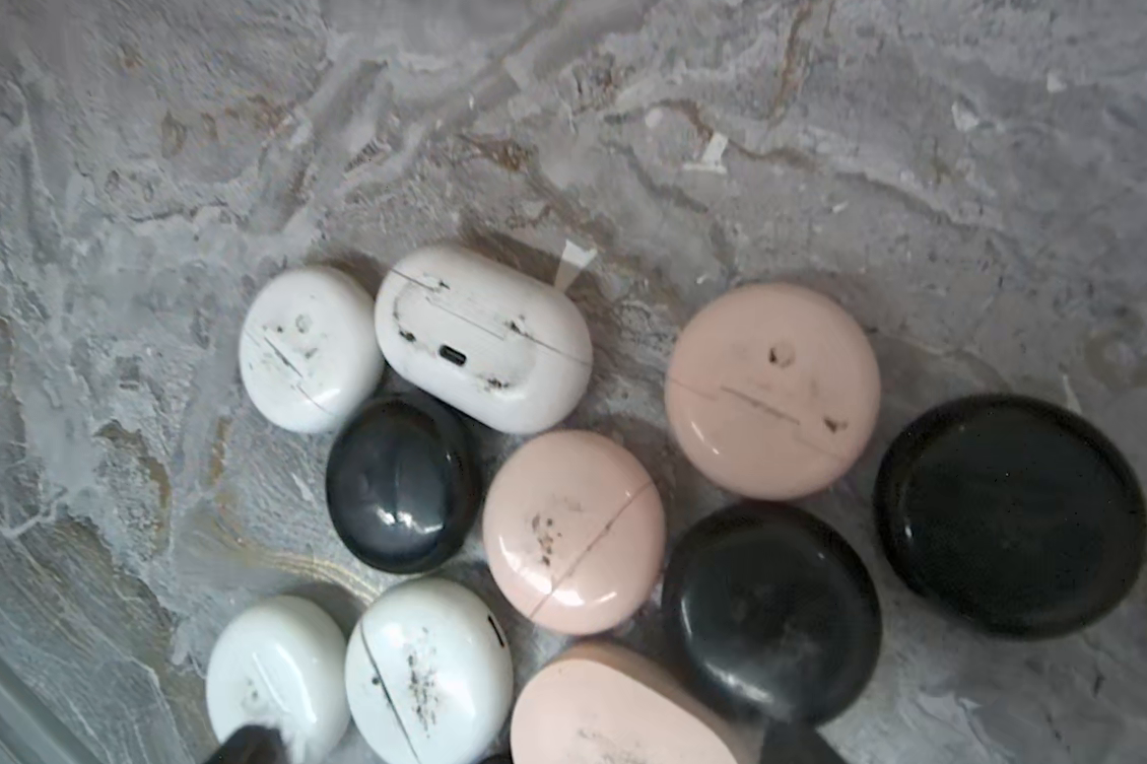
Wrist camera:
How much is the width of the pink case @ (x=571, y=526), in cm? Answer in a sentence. The pink case @ (x=571, y=526) is approximately 4.8 cm in width.
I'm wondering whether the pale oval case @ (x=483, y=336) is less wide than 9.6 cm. yes
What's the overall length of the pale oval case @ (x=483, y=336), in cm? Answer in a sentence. Measured along its longest side, the pale oval case @ (x=483, y=336) is about 6.5 cm.
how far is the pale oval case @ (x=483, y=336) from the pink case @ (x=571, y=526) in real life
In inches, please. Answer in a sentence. The 3D distance between the pink case @ (x=571, y=526) and the pale oval case @ (x=483, y=336) comes to 2.1 in.
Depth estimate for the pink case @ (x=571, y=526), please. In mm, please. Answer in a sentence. From the lens, the pink case @ (x=571, y=526) is about 175 mm away.
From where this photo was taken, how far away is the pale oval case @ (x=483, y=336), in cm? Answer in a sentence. The pale oval case @ (x=483, y=336) is at a depth of 18.5 cm.
